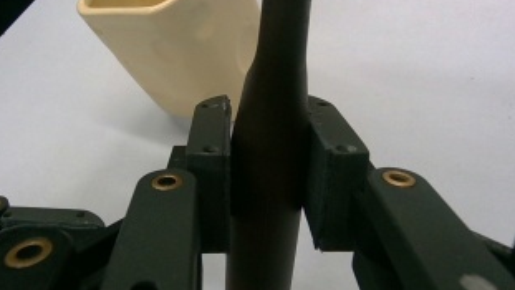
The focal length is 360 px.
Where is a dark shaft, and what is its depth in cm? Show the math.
Pixel: (269, 135)
Endpoints: (234, 132), (307, 135)
Apparent span = sqrt((307 - 234)^2 + (135 - 132)^2) = 73 px
True span ≈ 1.8 cm
Distance from the camera = focal length * true span / apparent span = 360 * 1.8 / 73 = 8.9 cm
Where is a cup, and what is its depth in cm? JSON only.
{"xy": [169, 7], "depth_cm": 18.1}
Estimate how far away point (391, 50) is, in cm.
25.4
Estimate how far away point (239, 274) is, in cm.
8.7
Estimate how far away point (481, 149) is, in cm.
19.6
